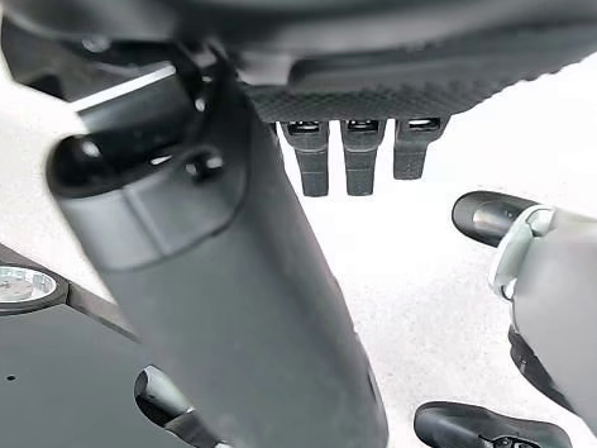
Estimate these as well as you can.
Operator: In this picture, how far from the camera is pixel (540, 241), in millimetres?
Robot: It's 222 mm away.
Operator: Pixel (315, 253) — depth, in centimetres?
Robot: I'd say 7.2 cm.
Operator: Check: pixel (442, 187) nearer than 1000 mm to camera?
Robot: yep
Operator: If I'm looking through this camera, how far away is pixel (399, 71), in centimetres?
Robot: The depth is 6.2 cm.
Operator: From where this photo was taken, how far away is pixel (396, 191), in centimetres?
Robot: Estimated at 52.3 cm.
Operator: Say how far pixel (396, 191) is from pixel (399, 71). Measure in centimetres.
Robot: Somewhere around 47.7 cm.
